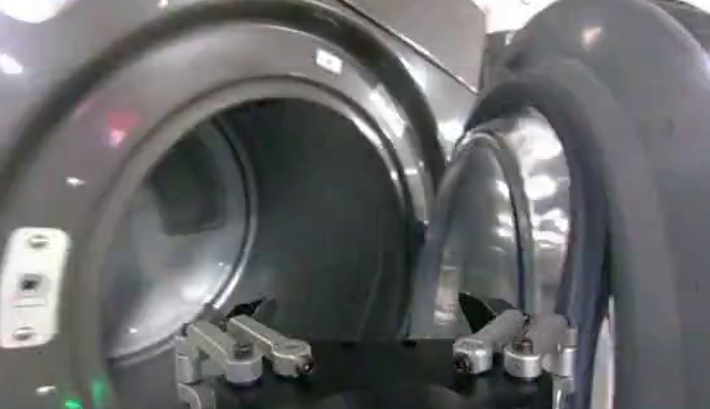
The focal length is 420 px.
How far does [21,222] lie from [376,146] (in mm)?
393

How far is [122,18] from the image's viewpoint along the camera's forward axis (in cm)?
31.9

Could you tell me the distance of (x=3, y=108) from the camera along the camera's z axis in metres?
0.277

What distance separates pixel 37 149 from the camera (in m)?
0.295

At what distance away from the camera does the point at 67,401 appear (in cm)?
32.7

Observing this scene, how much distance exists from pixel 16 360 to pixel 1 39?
22.3 centimetres

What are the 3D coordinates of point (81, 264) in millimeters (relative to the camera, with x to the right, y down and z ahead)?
(-214, 47, 327)

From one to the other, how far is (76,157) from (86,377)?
176mm

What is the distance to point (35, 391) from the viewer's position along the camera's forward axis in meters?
0.311

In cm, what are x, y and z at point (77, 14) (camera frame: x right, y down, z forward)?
(-19.8, -13.5, 29.9)

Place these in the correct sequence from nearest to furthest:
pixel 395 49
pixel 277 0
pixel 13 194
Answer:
pixel 13 194 → pixel 277 0 → pixel 395 49

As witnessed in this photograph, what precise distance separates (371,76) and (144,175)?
301mm

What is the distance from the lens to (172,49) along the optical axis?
13.96 inches

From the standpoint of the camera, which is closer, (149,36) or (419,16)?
(149,36)

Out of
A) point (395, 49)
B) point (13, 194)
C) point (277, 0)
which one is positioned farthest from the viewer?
point (395, 49)

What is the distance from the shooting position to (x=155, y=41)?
342 mm

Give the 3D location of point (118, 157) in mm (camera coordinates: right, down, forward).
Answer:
(-191, -38, 339)

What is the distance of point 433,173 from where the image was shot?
0.631m

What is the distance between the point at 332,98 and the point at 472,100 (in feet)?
0.924

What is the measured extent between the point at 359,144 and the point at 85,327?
1.219ft

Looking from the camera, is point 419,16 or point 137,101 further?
point 419,16

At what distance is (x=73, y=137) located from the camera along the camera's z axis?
311mm

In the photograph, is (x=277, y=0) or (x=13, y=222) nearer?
(x=13, y=222)
